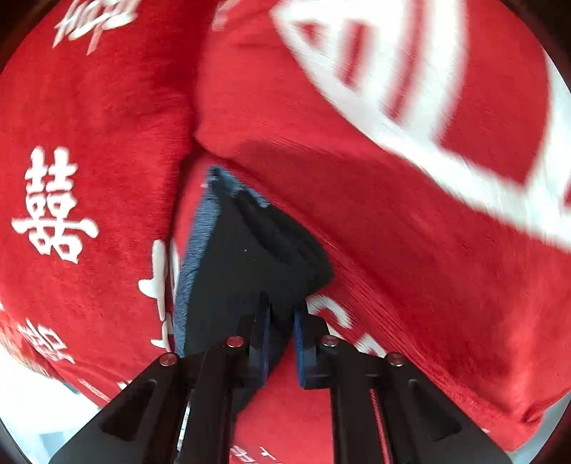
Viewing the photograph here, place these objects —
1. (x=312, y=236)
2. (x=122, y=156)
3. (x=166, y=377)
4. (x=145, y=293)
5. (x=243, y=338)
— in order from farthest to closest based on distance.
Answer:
(x=145, y=293), (x=122, y=156), (x=312, y=236), (x=243, y=338), (x=166, y=377)

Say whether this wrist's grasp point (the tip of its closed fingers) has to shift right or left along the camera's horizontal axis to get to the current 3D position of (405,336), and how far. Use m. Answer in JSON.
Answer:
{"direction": "right", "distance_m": 0.062}

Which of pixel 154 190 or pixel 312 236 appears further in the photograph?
pixel 154 190

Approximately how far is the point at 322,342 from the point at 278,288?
0.05m

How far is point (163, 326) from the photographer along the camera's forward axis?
1.268 feet

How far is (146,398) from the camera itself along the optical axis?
0.05 meters

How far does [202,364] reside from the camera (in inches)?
2.57

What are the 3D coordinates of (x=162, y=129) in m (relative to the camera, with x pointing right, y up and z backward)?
(-0.147, 0.144, -0.220)

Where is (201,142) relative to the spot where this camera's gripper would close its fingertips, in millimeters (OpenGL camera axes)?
(-92, 154, -93)

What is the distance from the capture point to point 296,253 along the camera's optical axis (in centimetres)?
11.6

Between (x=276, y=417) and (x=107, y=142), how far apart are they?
37.8 cm

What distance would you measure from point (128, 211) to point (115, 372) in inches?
22.43

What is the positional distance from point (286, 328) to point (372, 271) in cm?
5.9

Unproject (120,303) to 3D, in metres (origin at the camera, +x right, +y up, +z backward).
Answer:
(-0.297, -0.109, -0.320)

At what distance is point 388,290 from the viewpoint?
3.92 inches

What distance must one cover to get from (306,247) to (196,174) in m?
0.20

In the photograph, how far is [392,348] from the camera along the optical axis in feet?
0.31

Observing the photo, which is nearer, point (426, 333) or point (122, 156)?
point (426, 333)

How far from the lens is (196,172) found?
251mm

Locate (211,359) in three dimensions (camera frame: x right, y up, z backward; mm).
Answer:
(-25, -41, -68)

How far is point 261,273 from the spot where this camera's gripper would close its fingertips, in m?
0.02

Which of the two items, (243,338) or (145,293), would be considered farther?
(145,293)

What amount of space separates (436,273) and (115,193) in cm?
34.4

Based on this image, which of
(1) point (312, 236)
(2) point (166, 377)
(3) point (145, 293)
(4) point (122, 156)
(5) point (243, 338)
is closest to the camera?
(2) point (166, 377)

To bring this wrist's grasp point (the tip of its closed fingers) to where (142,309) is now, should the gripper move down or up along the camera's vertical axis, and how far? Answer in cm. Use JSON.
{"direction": "down", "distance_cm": 8.2}

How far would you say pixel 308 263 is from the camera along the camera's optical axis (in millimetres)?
114

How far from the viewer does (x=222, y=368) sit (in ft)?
0.21
